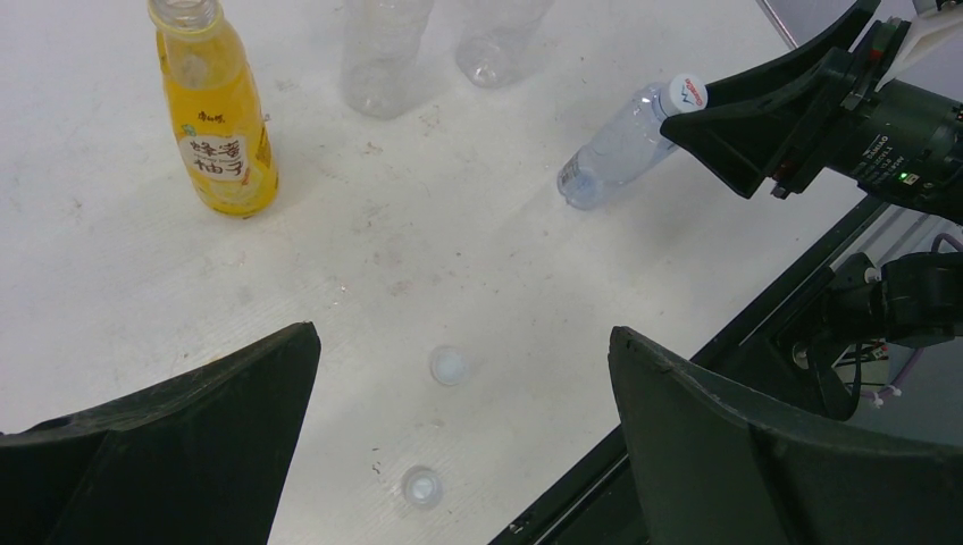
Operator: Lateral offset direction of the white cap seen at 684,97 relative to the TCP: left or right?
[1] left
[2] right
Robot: 2
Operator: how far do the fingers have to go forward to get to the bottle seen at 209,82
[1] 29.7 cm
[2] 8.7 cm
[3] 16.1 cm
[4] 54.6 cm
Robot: 3
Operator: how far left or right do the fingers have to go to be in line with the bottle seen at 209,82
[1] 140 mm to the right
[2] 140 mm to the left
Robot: 2
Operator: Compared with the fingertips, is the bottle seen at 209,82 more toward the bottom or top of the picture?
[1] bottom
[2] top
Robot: 2
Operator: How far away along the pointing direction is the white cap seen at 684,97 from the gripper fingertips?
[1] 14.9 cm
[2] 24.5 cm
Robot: 2
